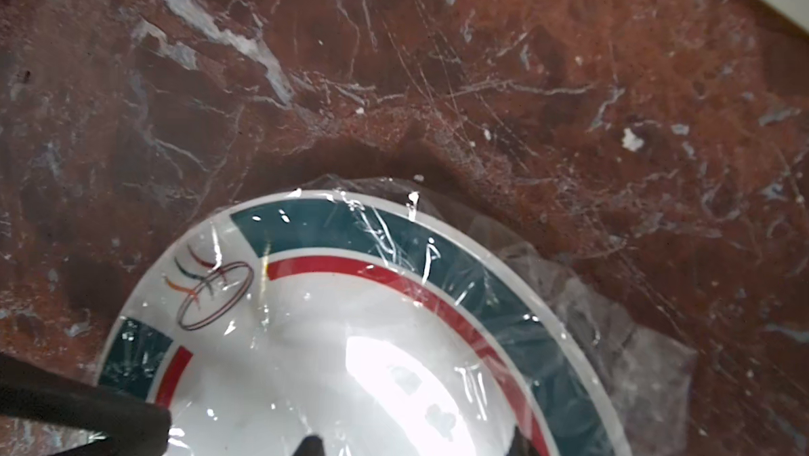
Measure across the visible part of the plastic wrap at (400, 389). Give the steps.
Actual span ~ 18.8 cm
Edge pixels: (99, 383), (686, 395)
Apparent span = sqrt((686 - 99)**2 + (395 - 383)**2) = 587 px
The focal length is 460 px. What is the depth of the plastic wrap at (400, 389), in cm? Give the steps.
Depth = focal length * actual span / apparent span = 460 * 18.8 / 587 = 14.7 cm
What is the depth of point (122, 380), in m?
0.159
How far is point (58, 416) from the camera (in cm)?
12.7
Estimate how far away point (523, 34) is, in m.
0.143
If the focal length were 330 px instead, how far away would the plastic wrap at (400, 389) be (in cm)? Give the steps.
Depth = focal length * actual span / apparent span = 330 * 18.8 / 587 = 10.6 cm
